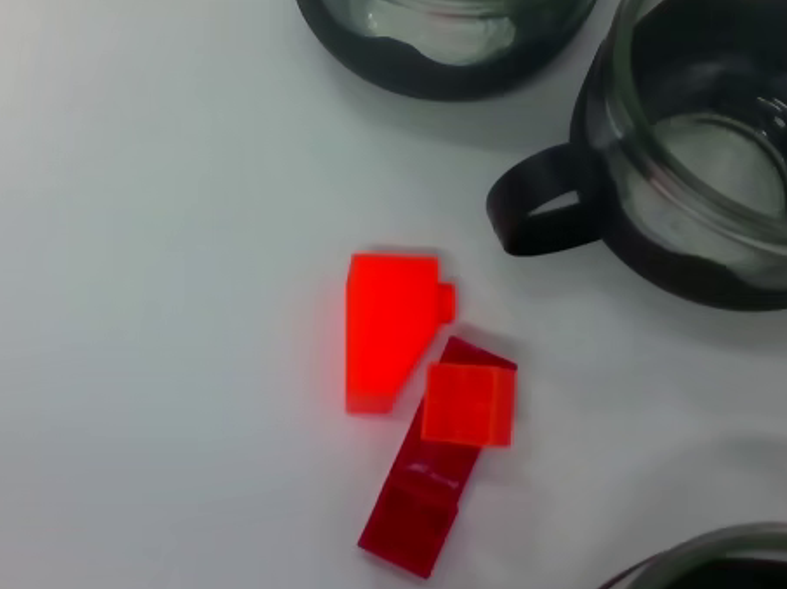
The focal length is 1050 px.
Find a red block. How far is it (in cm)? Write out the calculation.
Location: (400, 301)
Endpoints: (400, 256), (400, 390)
Size in pixels = 390 - 256 = 134 px
Real size ≈ 3.1 cm
Distance from the camera = focal length × real size / size in pixels = 1050 × 3.1 / 134 = 24.3 cm
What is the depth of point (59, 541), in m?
0.22
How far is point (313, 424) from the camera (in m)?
0.23
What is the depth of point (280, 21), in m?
0.27
